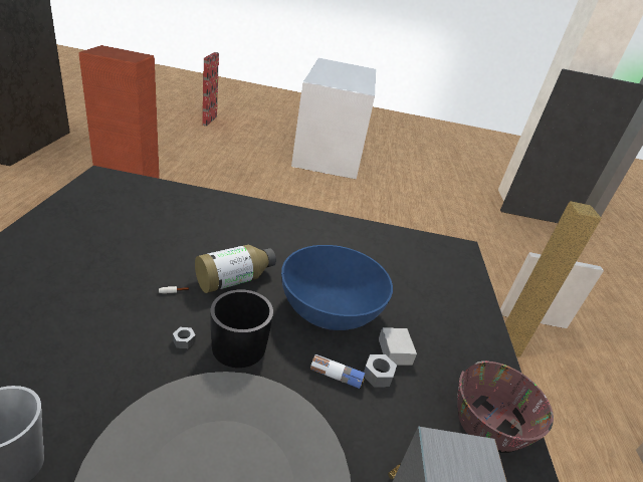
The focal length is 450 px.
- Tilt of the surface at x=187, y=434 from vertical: 88°
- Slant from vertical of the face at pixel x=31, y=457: 7°
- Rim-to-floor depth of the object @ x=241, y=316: 6.2 centimetres
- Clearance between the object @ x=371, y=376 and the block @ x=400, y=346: 0.5 centimetres
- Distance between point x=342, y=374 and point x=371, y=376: 4.1 centimetres
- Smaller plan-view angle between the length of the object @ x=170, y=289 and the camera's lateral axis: 18°
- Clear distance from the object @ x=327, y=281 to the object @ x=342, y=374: 4.2 centimetres
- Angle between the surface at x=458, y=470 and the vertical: 90°
